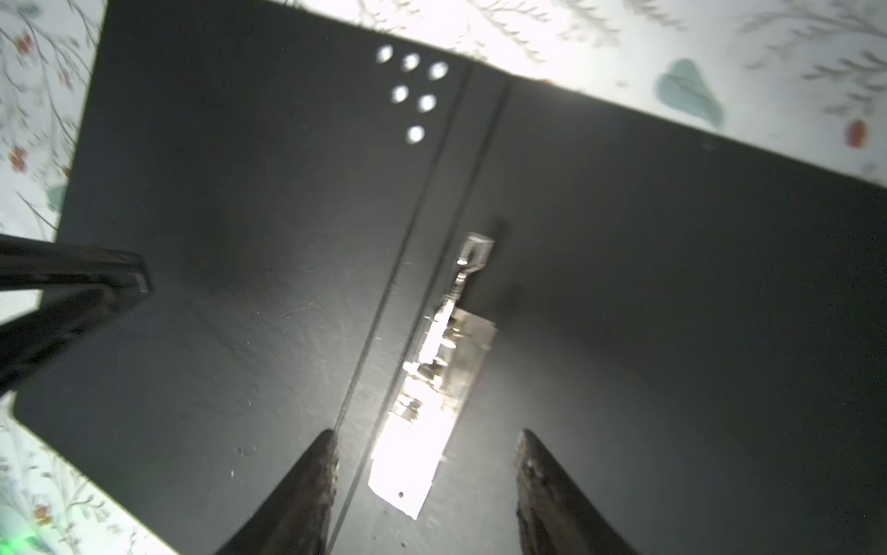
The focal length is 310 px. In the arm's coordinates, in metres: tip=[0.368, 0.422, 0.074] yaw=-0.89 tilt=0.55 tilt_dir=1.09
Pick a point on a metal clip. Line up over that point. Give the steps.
Metal clip: pixel (441, 371)
Where the gripper would land: (452, 387)
Gap right in the picture ~ -0.005 m
Gap up in the picture ~ 0.007 m
Picture right, in the arm's axes = (cos(yaw), sin(yaw)) = (cos(-0.89), sin(-0.89)) = (0.629, -0.777)
Picture up, in the arm's axes = (-sin(yaw), cos(yaw)) = (0.777, 0.629)
Move = gap right * picture right + gap up * picture up = -0.005 * (0.629, -0.777) + 0.007 * (0.777, 0.629) = (0.002, 0.008) m
Target = tip + move = (0.368, 0.422) + (0.002, 0.008) = (0.370, 0.430) m
Distance to move = sqrt(0.002**2 + 0.008**2) = 0.008 m
Lined up before the move (within 0.02 m)? 0.008 < 0.02, so yes
